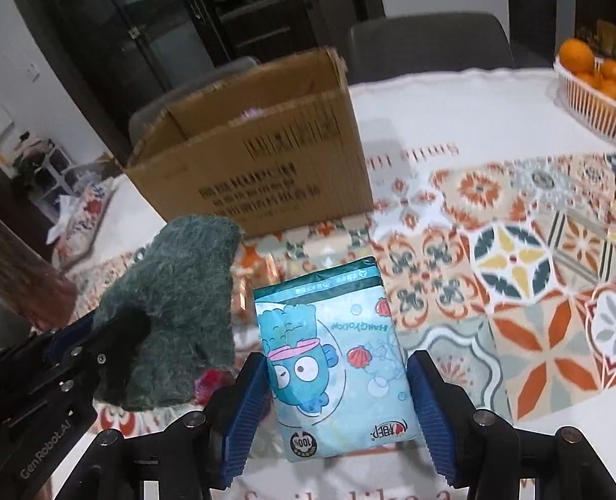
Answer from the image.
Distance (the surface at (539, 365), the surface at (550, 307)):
6 centimetres
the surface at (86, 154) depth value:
147 centimetres
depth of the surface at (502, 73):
46 centimetres
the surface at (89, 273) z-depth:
48 centimetres
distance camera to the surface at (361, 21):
119 centimetres
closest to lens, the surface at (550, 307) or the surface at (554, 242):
the surface at (550, 307)
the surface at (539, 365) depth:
19 centimetres
